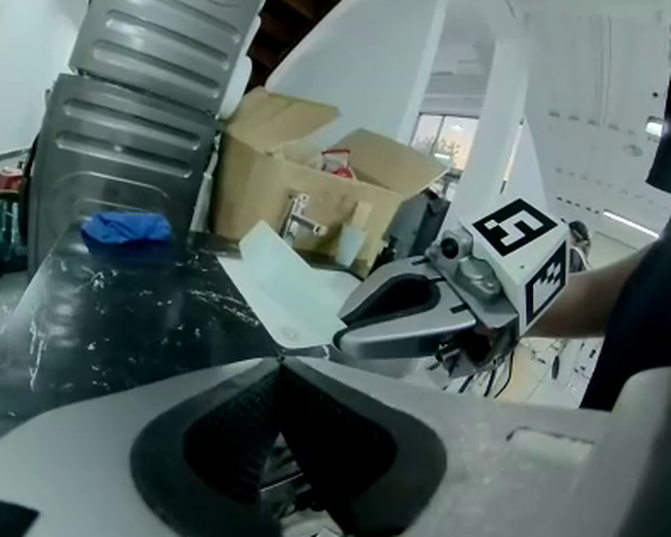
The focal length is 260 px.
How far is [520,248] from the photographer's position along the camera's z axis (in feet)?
0.597

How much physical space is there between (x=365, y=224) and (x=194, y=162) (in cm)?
58.2

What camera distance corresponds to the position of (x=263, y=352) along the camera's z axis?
0.285 metres

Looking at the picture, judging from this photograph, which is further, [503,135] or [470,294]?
[503,135]

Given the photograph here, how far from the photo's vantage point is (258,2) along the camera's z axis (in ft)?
1.727

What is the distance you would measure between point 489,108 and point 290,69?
1614mm

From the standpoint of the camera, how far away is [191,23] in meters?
0.445

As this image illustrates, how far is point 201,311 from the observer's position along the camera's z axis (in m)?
0.300

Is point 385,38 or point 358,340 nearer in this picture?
point 358,340

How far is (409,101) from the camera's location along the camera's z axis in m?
1.085

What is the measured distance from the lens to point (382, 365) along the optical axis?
1.146 feet

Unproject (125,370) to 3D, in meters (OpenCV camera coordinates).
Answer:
(-0.169, 0.094, 0.169)

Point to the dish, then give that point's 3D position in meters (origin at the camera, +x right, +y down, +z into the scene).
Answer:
(275, 285), at (-0.046, 0.014, 0.194)

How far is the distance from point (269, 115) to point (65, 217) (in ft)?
2.419

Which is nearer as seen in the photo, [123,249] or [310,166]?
[123,249]

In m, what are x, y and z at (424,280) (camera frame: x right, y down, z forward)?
(0.079, 0.012, 0.231)

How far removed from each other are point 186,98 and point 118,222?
1.566 ft

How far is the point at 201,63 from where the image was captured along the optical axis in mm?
529
